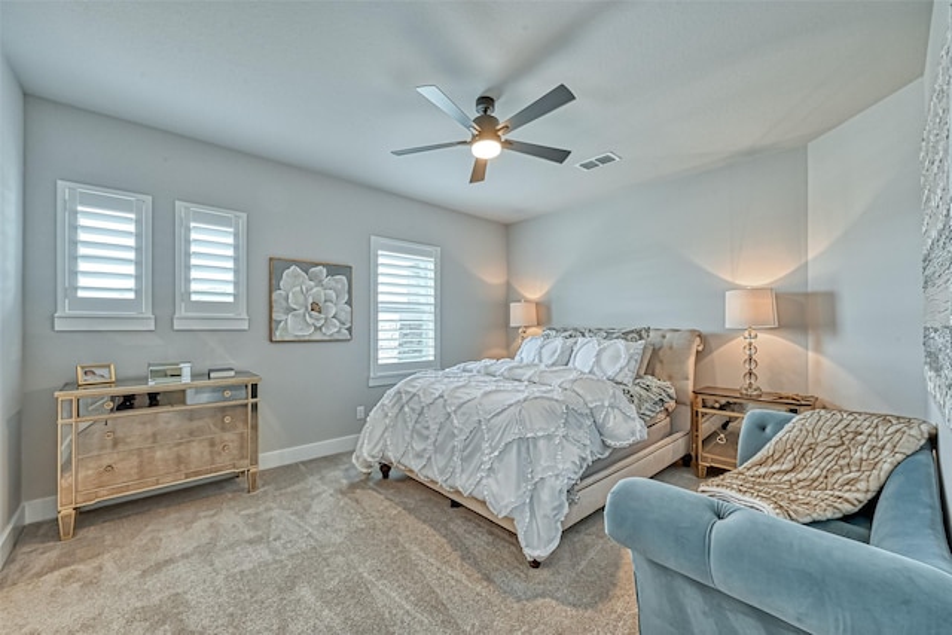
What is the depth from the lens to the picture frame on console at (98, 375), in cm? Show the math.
Edge pixels: (76, 375), (115, 373)
Physical size parallel to the image plane: about 25.7 cm
Size in the image = sqrt((115 - 76)^2 + (375 - 373)^2) = 39 px
Focal length: about 400 px
Distance from the camera = focal length * physical size / size in the image = 400 * 25.7 / 39 = 263.6 cm
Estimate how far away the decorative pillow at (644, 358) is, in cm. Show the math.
Edge pixels: (650, 341), (639, 376)
Physical size parallel to the image plane: about 33.5 cm
Size in the image = sqrt((650 - 639)^2 + (376 - 341)^2) = 37 px
Distance from the camera = focal length * physical size / size in the image = 400 * 33.5 / 37 = 362.2 cm
